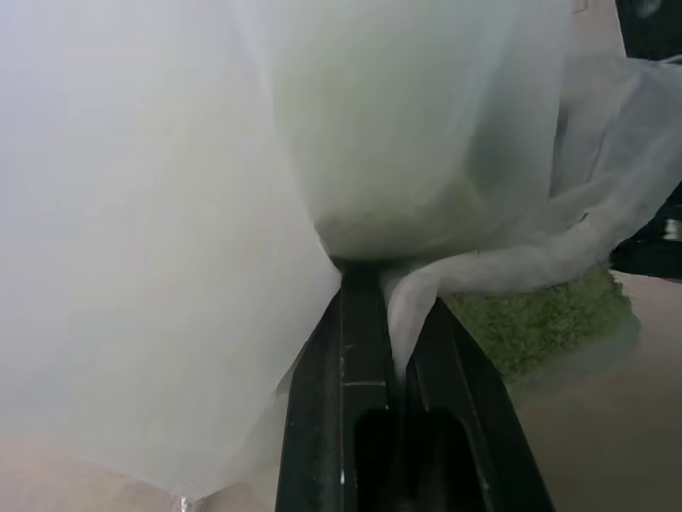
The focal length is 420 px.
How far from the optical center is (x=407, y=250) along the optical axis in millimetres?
83

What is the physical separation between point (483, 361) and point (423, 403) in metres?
0.014

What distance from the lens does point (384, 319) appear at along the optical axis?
6.6 cm

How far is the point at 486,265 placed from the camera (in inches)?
2.97

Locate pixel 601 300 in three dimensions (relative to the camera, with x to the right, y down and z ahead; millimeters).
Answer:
(60, 10, 97)

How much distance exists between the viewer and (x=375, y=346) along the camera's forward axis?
6.1 cm

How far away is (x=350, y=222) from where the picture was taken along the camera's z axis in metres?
0.078

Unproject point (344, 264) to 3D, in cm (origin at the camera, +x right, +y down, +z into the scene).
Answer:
(0.1, 0.1, 8.2)

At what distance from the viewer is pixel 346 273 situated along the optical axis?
7.5cm

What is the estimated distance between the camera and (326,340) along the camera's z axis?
68 millimetres

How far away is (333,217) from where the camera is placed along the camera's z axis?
0.257 ft

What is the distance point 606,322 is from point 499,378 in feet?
0.182

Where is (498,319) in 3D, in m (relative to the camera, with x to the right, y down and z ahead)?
(0.034, 0.014, 0.092)

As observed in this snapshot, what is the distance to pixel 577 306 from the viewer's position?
0.095 m
